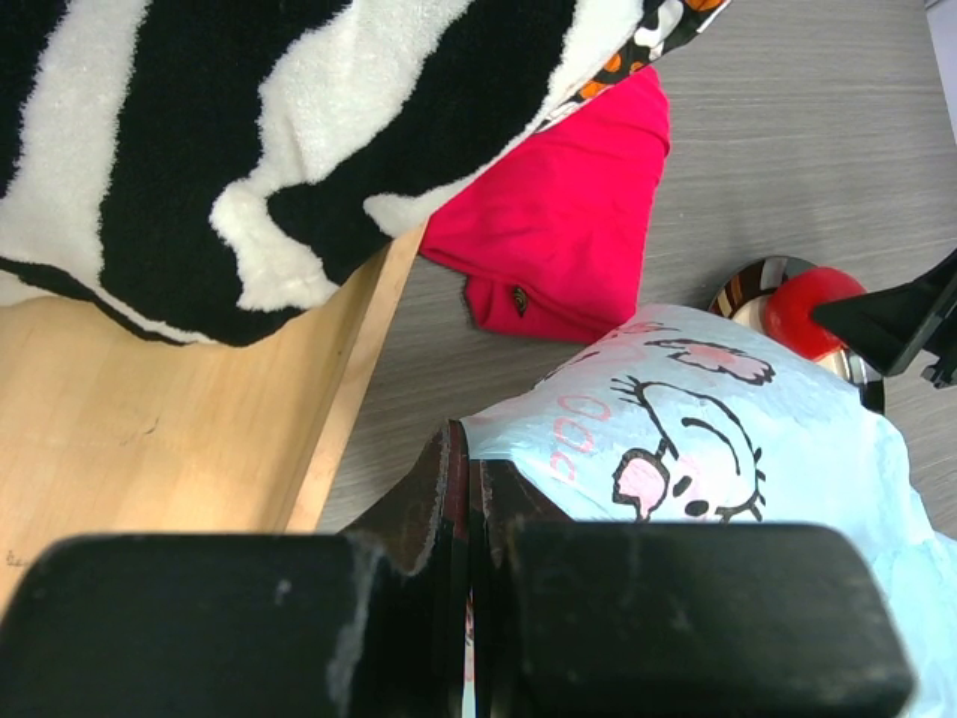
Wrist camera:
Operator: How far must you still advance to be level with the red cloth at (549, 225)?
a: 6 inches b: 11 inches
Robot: b
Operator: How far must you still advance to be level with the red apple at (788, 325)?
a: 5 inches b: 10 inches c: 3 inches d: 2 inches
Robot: b
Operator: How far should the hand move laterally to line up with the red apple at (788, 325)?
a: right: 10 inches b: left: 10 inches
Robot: a
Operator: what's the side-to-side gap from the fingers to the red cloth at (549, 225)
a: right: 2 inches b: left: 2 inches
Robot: a
